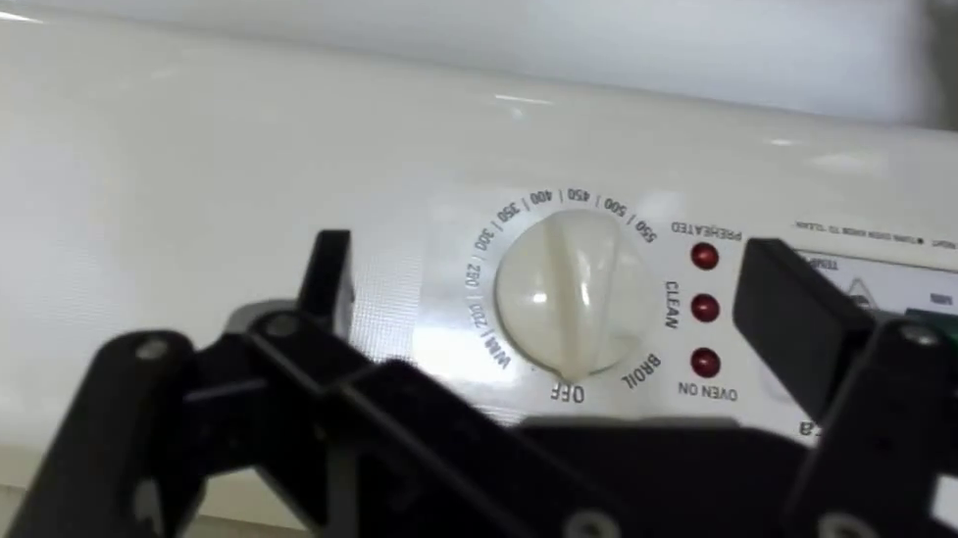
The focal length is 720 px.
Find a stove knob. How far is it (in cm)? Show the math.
Position in the image: (577, 294)
Opposite edges: (530, 226), (612, 367)
Span in pixels = sqrt((612 - 530)^2 + (367 - 226)^2) = 163 px
Real span: about 5.2 cm
Distance from the camera = focal length * real span / span in pixels = 720 * 5.2 / 163 = 23.0 cm
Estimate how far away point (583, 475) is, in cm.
8.6
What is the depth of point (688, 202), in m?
0.255
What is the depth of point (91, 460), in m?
0.086
